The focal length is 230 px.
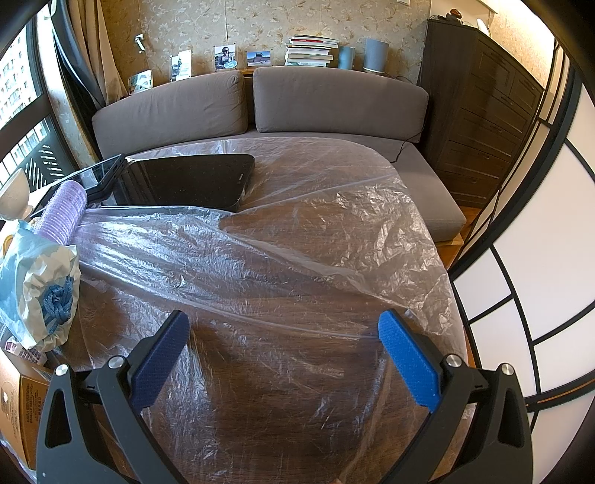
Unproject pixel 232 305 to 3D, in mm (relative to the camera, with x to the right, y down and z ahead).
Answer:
(-29, 28, 114)

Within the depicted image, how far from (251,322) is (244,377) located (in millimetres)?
28

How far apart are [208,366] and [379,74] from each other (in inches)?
56.61

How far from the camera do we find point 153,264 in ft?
0.414

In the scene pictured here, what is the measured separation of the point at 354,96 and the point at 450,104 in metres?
0.559

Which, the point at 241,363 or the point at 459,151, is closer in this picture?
the point at 241,363

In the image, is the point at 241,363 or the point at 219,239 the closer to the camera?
the point at 241,363

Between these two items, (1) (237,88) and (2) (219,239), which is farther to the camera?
(1) (237,88)

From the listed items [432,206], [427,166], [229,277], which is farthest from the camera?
[427,166]

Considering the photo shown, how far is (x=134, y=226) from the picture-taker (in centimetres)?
14.5

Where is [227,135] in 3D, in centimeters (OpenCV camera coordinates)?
(-31.1, -58.4, 102.1)

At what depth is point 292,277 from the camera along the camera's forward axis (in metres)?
0.123

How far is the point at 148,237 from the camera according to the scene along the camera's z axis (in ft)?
0.452

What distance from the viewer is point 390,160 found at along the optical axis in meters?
0.934

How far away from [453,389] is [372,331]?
59 millimetres

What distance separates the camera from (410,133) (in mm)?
1002

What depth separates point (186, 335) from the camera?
0.333 feet

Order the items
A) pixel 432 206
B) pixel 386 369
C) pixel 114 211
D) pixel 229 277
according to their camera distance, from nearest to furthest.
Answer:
pixel 386 369, pixel 229 277, pixel 114 211, pixel 432 206

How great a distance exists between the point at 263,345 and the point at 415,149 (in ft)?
4.279

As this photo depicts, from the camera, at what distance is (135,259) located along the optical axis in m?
0.128

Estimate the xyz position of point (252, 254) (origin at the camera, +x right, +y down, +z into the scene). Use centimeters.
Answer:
(-2.1, 0.2, 13.1)

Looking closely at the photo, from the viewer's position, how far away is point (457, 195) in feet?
3.991

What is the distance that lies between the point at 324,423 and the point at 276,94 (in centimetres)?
114.5
